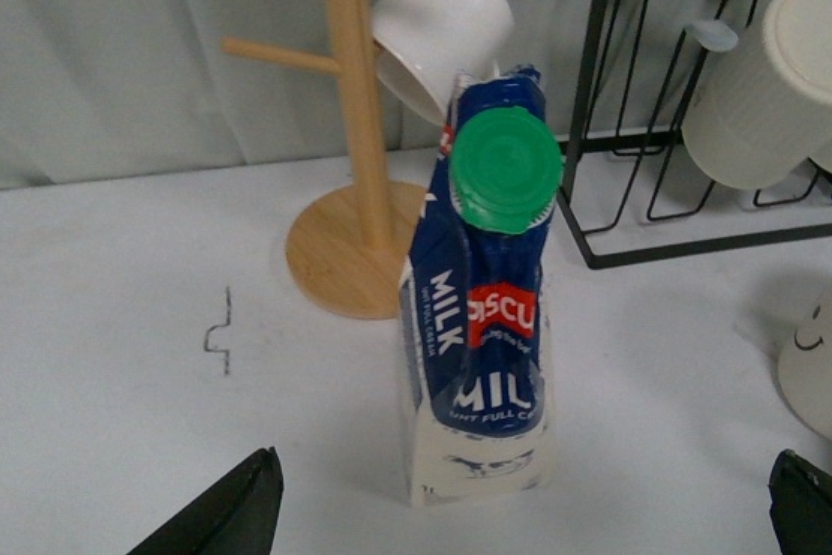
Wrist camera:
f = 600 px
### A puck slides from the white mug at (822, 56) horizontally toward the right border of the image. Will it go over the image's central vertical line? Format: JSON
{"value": "no"}

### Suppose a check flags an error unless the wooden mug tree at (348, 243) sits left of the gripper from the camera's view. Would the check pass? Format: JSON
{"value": "yes"}

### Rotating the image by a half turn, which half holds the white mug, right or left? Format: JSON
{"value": "left"}

